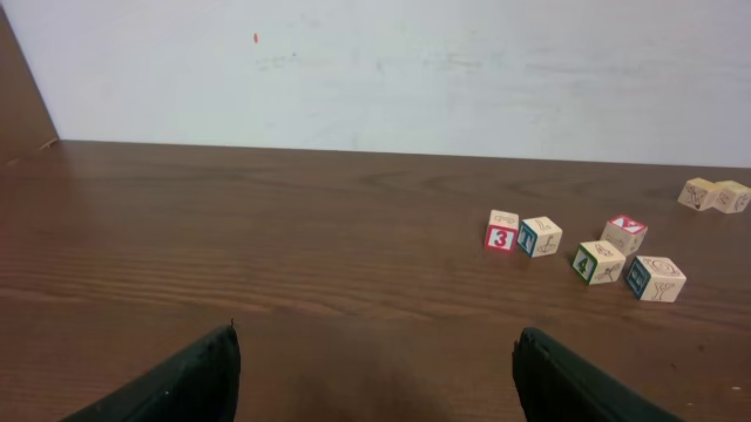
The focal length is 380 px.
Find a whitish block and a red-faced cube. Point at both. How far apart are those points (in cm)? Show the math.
Whitish block: pixel (541, 235), depth ≈ 37.7 cm
Red-faced cube: pixel (505, 220), depth ≈ 39.7 cm
Difference across the image ≈ 3.3 cm
Depth difference = 39.7 − 37.7 = 2.0 cm
Total distance = √(difference across the image² + depth difference²) = √(3.3² + 2.0²) = 3.9 cm
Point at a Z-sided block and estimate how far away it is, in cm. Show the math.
Location: (655, 279)
Edge pixels: (654, 301), (657, 257)
Size in the image = √((657 − 654)² + (301 − 257)²) = 44 px
Actual size ≈ 3.9 cm
Depth = focal length × actual size / size in the image = 380 × 3.9 / 44 = 33.7 cm
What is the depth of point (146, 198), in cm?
47.6
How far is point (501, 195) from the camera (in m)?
0.506
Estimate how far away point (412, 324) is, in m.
0.314
